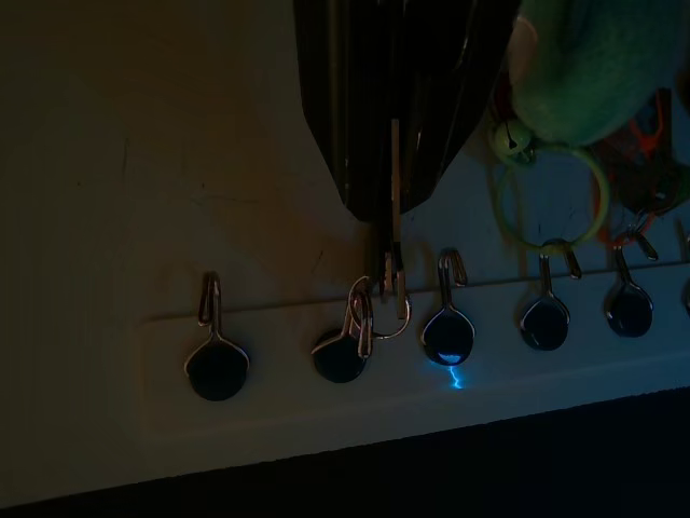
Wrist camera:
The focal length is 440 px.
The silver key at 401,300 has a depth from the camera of 13.3 centimetres.
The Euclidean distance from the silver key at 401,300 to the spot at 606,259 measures 7.4 centimetres.
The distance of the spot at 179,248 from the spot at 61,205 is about 3.3 centimetres.
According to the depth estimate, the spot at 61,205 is 11.9 centimetres from the camera.
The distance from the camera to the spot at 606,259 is 14.8 centimetres.
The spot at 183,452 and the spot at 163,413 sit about 1.2 centimetres from each other.
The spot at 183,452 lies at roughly 12.3 centimetres from the camera.
